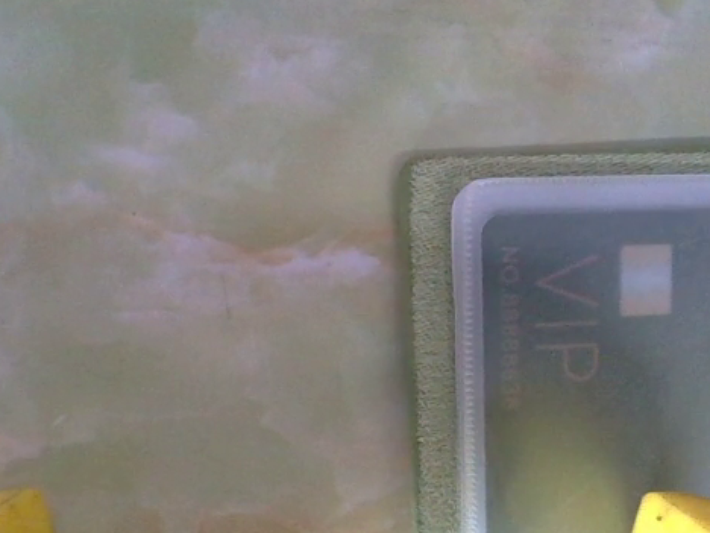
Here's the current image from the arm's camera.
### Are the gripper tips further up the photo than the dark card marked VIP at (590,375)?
No.

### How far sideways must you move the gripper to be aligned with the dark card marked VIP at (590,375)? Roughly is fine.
Probably 4cm to the right.

